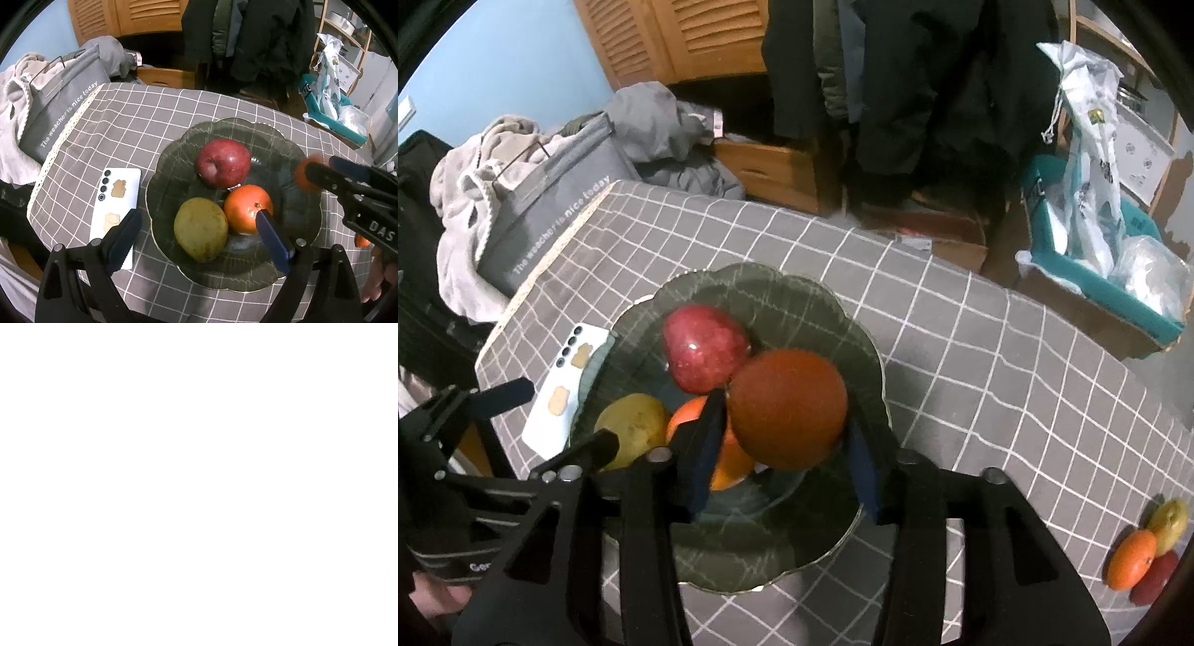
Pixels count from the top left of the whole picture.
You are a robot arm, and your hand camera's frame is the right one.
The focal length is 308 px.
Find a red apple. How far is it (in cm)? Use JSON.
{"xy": [704, 349], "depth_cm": 20.1}
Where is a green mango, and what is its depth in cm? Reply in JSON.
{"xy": [632, 427], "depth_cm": 18.6}
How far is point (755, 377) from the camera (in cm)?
10.1
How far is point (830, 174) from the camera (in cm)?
69.6
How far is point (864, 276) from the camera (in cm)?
25.4
